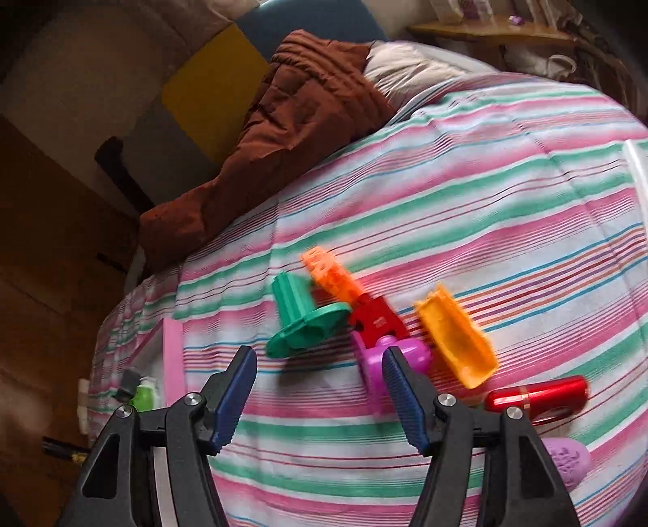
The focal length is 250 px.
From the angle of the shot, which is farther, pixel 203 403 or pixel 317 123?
pixel 317 123

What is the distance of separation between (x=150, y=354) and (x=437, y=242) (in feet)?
1.386

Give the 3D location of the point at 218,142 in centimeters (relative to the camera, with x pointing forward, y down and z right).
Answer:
(72.7, -49.3, -35.1)

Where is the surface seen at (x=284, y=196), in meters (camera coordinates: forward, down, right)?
(0.320, -0.117, -0.047)

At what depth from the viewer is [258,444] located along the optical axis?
0.179 metres

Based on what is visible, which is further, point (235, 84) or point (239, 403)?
point (235, 84)

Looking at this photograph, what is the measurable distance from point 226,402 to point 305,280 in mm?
146

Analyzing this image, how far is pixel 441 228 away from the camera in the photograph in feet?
0.610

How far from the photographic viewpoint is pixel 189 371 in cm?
26.4

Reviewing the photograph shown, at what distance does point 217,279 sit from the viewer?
1.029ft

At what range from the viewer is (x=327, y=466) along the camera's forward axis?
0.146 meters

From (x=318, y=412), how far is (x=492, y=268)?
0.169 metres

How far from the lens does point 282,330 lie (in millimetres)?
179

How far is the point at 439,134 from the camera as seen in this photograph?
0.739ft

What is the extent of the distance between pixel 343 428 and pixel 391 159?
0.265m

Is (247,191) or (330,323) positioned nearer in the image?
(330,323)

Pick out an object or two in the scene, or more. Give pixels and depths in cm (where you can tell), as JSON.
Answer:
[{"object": "purple stamp", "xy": [405, 352]}, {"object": "red cylinder", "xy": [534, 394]}, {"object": "orange mould", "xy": [457, 339], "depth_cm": 13.2}, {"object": "green stamp", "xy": [304, 319], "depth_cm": 17.4}]

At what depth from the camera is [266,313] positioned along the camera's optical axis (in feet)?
0.784
